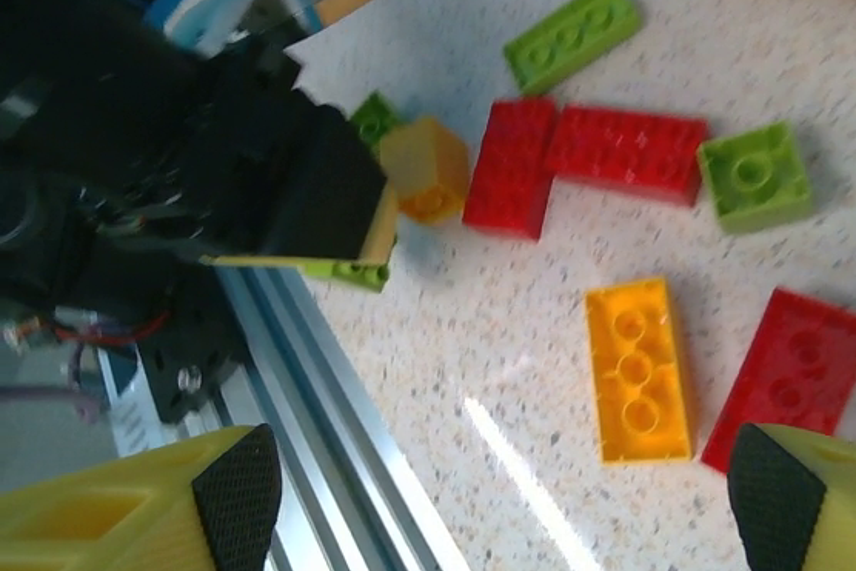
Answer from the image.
**Question:** From the camera's view, does the red lego @ x=798, y=373 sit to the right or to the left of the yellow brick @ x=644, y=399?
A. left
B. right
**Answer:** B.

**Question:** In the camera's frame, what displacement brings the green brick @ x=601, y=19 to where the yellow brick @ x=644, y=399 is? Give left/right, up/down and forward/back.
A. 2 millimetres right; 159 millimetres up; 74 millimetres back
B. 2 millimetres right; 159 millimetres down; 74 millimetres back
**Answer:** B.

**Question:** Relative to the photo, should the red lego @ x=798, y=373 be pushed down or up so it arrives at the green brick @ x=601, y=19?
A. up
B. down
**Answer:** A.

**Question:** Is the red lego @ x=798, y=373 farther from or closer to the camera than the green brick @ x=601, y=19? State which.
A. closer
B. farther
**Answer:** A.

**Question:** The gripper's maximum opening is 70 millimetres. Is the yellow brick @ x=644, y=399 too wide to go between the fingers?
A. No
B. Yes
**Answer:** A.

